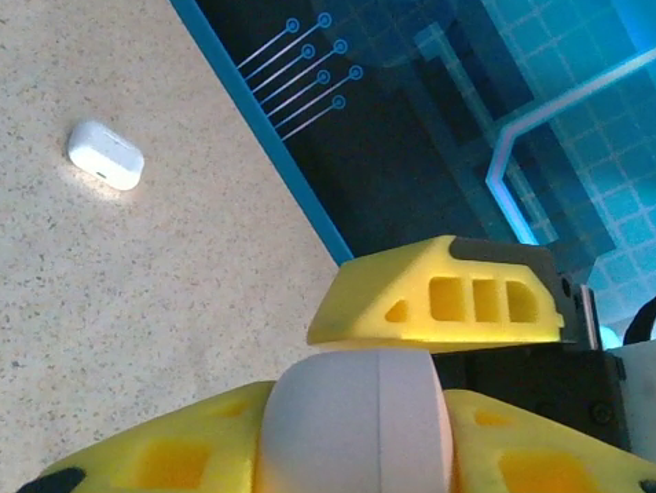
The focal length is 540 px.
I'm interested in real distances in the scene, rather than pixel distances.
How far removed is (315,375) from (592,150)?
1.982 feet

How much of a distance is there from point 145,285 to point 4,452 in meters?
0.151

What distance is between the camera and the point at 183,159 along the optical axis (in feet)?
1.712

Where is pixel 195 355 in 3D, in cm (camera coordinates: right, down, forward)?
(-10.4, 8.6, 43.4)

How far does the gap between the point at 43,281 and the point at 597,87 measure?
1.826ft

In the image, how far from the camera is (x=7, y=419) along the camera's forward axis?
0.308 m

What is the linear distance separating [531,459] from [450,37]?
599 mm

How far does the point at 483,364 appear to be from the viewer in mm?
171

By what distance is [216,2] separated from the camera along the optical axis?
0.676 metres

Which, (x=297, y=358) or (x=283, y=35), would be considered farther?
(x=283, y=35)

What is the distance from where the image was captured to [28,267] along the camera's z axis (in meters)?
0.354

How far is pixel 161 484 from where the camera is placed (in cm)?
7.2

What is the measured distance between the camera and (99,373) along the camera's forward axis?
364 millimetres

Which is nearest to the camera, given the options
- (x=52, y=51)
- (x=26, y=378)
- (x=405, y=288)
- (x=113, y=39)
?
(x=405, y=288)

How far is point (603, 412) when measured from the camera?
0.473ft

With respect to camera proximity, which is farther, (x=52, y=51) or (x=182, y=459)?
(x=52, y=51)

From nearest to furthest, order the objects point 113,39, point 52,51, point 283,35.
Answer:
point 52,51
point 113,39
point 283,35

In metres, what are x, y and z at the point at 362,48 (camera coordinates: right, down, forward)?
(0.042, -0.238, 0.633)

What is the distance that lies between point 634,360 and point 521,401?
0.116 ft

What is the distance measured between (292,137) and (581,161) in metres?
0.358

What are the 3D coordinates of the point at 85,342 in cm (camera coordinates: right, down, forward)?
(-16.1, 6.3, 36.5)

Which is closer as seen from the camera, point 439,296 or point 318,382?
point 318,382

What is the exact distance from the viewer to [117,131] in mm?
468
